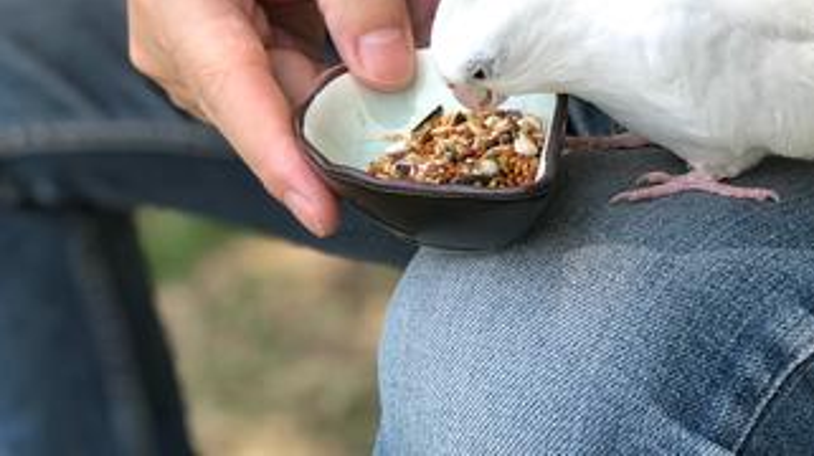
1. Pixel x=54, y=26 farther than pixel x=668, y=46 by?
18.7 cm
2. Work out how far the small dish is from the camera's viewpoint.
65.0 cm
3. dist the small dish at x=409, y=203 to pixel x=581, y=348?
5.9 cm
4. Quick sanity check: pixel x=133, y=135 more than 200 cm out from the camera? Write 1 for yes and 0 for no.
0
